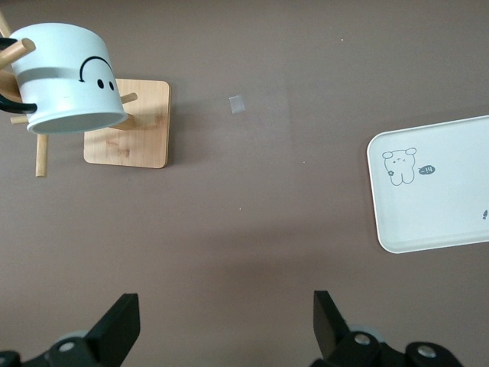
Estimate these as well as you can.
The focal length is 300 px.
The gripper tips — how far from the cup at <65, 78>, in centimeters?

Around 24.9 centimeters, I'd say.

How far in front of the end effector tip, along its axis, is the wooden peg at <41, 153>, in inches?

Approximately 6.6 inches.

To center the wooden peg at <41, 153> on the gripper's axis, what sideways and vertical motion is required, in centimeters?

Shift 21.7 centimeters left and 8.5 centimeters up.

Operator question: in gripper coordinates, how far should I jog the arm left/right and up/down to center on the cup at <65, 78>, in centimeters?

Move the gripper 15.7 centimeters left and 15.2 centimeters up.

